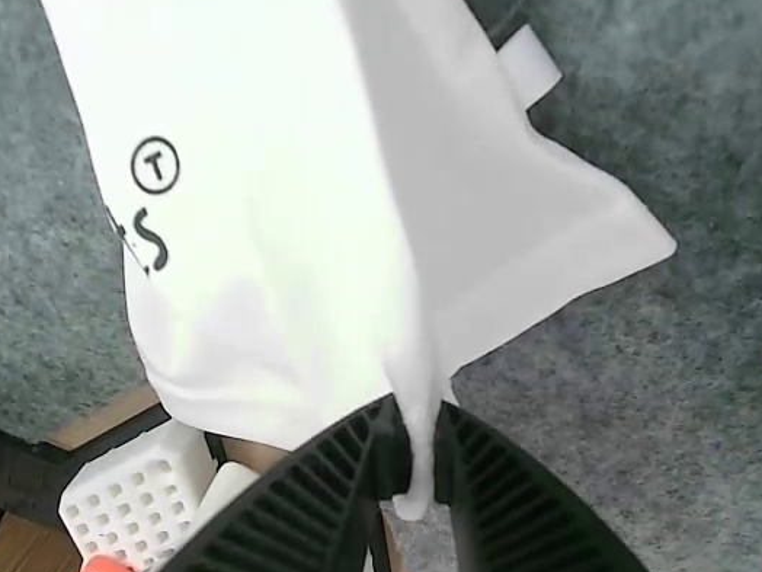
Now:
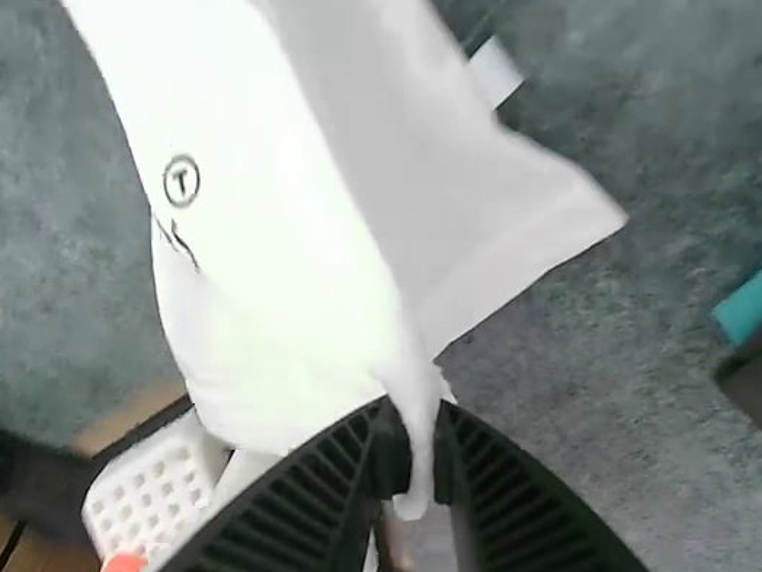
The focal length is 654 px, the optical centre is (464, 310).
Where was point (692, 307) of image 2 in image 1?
[748, 340]
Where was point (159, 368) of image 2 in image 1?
[134, 373]
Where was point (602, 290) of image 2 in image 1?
[644, 316]
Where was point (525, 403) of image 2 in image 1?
[546, 433]
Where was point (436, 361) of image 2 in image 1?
[448, 382]
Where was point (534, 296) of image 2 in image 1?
[566, 319]
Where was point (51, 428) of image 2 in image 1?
[25, 425]
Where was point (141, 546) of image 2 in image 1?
[121, 552]
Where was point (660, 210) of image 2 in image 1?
[722, 229]
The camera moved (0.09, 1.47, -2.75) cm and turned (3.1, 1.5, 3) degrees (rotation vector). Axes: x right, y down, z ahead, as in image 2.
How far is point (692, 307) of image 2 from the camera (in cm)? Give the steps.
In image 1: (748, 340)
Lens distortion: small
Corrected for the turn = (748, 340) rotated by (-3.1, -1.5, -3) degrees = (731, 361)
Parallax in y = 361 − 307 = 54 px
Pixels from centre = 361 − 310 = 51 px
Depth = (focal length × move down − pixels from centre × move ahead) ÷ parallax = (654 × 1.47 − 51 × (-2.75)) ÷ 54 = (961.38 − (-140.25)) ÷ 54 = 1101.63 ÷ 54 = 20.4 cm
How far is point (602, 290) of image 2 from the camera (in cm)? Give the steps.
In image 1: (644, 316)
Lens distortion: small
Corrected for the turn = (644, 316) rotated by (-3.1, -1.5, -3) degrees = (627, 342)
Parallax in y = 342 − 290 = 52 px
Pixels from centre = 342 − 310 = 32 px
Depth = (focal length × move down − pixels from centre × move ahead) ÷ parallax = (654 × 1.47 − 32 × (-2.75)) ÷ 52 = (961.38 − (-88)) ÷ 52 = 1049.38 ÷ 52 = 20.2 cm
